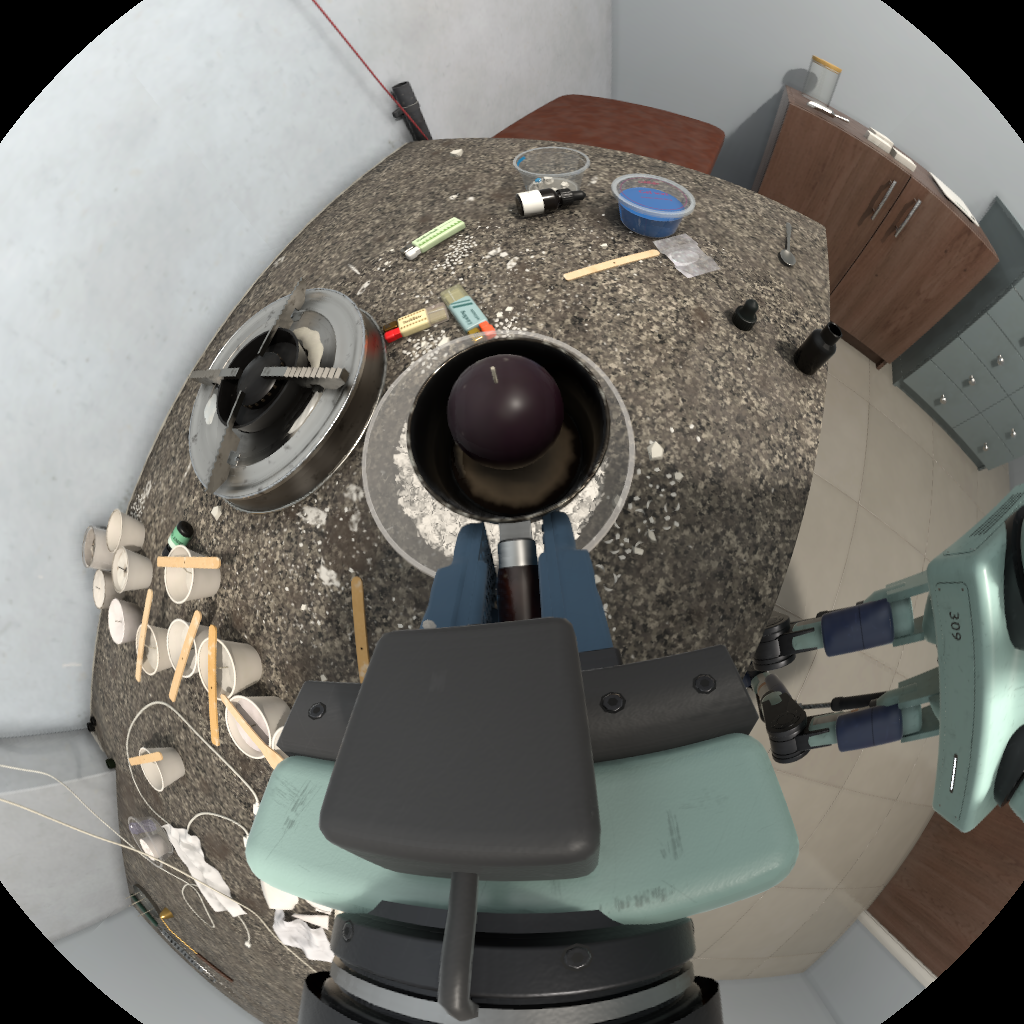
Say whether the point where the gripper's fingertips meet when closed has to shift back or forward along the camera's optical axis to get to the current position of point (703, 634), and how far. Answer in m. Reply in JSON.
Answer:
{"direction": "forward", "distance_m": 0.084}

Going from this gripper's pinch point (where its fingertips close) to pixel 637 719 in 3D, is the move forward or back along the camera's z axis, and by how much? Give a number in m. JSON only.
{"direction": "back", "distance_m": 0.101}

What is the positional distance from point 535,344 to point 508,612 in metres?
0.112

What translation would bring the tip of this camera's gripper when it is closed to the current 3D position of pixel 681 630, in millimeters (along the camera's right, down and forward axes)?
(119, 71, 87)

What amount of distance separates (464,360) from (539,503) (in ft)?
0.243

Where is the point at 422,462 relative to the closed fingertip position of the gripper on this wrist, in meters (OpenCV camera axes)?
(-0.041, -0.035, 0.000)

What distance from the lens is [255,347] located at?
303 mm

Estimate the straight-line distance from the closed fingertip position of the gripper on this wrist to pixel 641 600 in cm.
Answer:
13.9

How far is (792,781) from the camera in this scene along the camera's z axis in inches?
29.91

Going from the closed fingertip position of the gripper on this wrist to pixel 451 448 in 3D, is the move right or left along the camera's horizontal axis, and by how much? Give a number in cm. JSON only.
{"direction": "left", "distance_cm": 3.2}

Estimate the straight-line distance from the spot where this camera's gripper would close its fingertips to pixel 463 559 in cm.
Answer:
3.5

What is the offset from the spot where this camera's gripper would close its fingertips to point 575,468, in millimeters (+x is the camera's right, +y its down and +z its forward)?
(27, -34, 17)

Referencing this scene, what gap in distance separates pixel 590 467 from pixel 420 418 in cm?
7.7

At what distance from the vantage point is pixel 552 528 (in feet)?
0.449

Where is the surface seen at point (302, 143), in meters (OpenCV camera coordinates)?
(-0.299, -0.525, 0.297)

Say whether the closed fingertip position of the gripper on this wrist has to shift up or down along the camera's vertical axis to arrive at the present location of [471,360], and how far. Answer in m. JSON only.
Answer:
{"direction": "up", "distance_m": 0.083}

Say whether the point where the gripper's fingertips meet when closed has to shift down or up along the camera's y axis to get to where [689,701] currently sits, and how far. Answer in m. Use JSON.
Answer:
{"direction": "down", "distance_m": 0.020}

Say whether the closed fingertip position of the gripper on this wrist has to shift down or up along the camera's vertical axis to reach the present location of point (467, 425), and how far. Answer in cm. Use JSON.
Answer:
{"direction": "up", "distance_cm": 4.7}

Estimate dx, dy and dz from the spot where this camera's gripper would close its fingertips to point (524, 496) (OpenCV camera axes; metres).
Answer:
(0.003, -0.021, 0.018)

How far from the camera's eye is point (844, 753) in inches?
29.21
